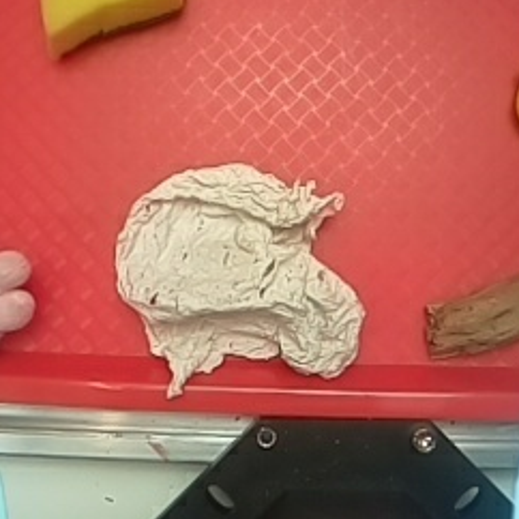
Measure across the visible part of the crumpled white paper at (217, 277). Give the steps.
Physical size ≈ 8.2 cm
Endpoints: (119, 289), (323, 265)
Size in the image = √((323 - 119)² + (289 - 265)²) = 205 px
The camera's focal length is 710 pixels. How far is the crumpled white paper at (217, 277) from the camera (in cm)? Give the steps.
Distance from the camera = focal length · physical size / size in the image = 710 · 8.2 / 205 = 28.4 cm
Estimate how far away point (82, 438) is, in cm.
29.7
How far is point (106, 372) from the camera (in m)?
0.29
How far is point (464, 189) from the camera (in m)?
0.29
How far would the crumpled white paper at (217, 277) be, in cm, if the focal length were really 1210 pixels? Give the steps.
Distance from the camera = focal length · physical size / size in the image = 1210 · 8.2 / 205 = 48.4 cm
